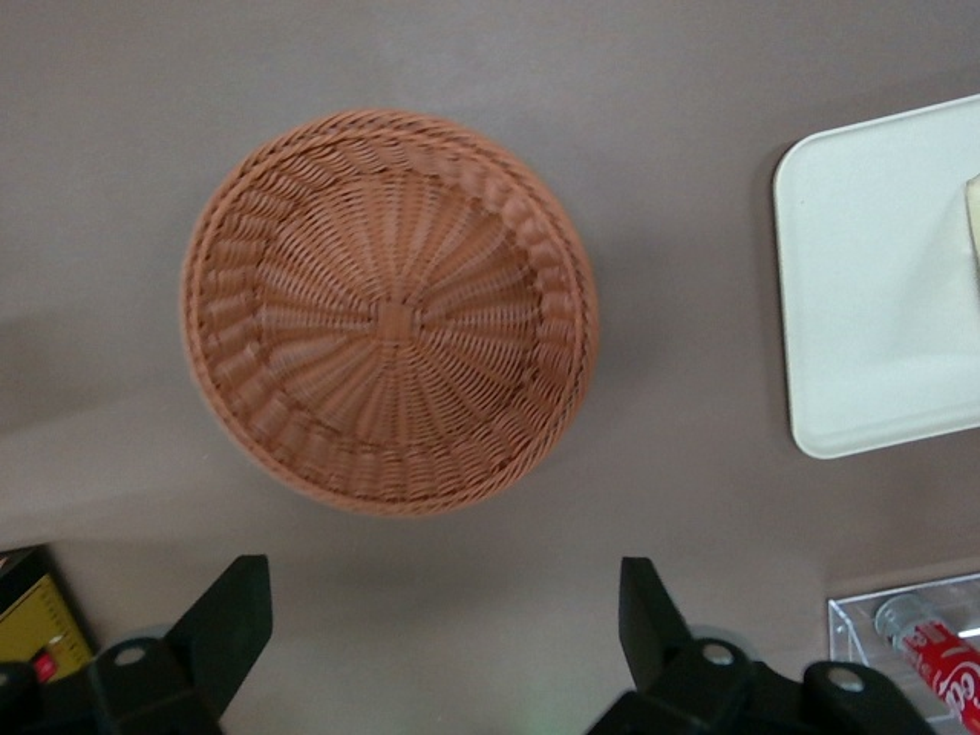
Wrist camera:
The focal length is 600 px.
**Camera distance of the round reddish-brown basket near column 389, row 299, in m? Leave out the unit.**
0.452

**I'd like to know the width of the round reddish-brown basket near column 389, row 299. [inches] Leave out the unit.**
11.2

